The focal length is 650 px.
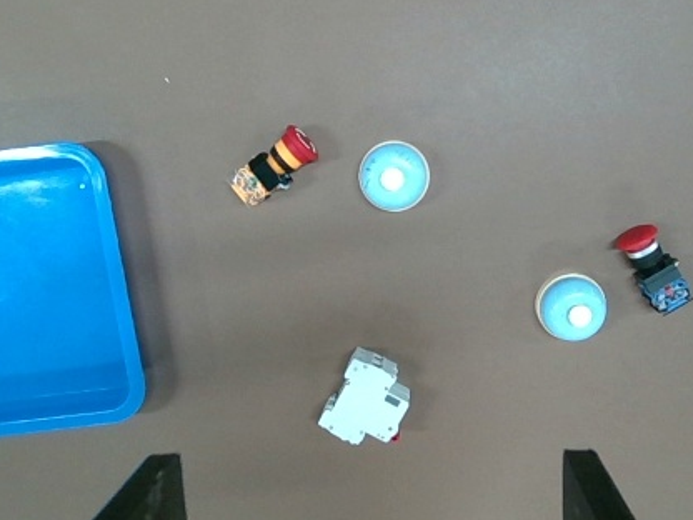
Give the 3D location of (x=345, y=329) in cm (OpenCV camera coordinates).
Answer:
(0.0, 6.6, 62.5)

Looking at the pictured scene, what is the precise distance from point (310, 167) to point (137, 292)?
0.677 feet

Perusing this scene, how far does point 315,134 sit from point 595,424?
38.7cm

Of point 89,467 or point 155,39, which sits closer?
point 155,39

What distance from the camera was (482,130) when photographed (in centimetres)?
57.4

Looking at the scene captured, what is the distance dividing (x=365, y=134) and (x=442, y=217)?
4.10 inches

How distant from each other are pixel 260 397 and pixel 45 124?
1.068ft

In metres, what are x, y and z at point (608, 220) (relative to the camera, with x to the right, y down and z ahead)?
(0.243, -0.036, 0.575)

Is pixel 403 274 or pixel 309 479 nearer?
pixel 403 274

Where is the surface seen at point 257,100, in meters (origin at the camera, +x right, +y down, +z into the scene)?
(-0.080, -0.145, 0.593)

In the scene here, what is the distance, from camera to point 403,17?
0.56 meters

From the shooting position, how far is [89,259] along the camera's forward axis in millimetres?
637

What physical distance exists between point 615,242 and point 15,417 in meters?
0.59

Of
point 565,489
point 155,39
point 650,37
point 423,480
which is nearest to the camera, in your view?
point 565,489

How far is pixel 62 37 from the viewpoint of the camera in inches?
23.73

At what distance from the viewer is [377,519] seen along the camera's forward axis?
25.91 inches

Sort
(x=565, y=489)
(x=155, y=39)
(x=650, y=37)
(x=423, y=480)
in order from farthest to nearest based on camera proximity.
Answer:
1. (x=423, y=480)
2. (x=155, y=39)
3. (x=650, y=37)
4. (x=565, y=489)

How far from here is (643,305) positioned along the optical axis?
58.6cm

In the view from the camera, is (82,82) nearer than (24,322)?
Yes

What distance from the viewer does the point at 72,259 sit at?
25.17 inches

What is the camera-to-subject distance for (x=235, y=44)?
58.6 cm

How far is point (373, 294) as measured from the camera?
2.017 feet

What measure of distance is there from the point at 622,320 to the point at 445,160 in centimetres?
22.7
